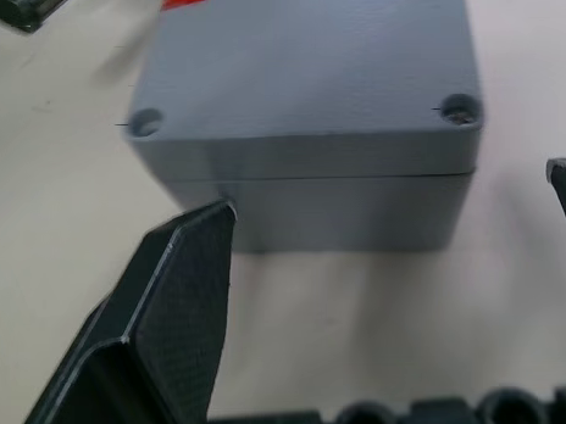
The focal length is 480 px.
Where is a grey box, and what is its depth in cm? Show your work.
Pixel: (309, 95)
Edge pixels: (140, 78), (475, 76)
Size in pixels = sqrt((475 - 140)^2 + (78 - 76)^2) = 335 px
Real size ≈ 6.7 cm
Depth = focal length * real size / size in pixels = 480 * 6.7 / 335 = 9.6 cm
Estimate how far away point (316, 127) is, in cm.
8.7
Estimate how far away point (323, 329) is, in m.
0.120
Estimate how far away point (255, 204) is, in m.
0.108
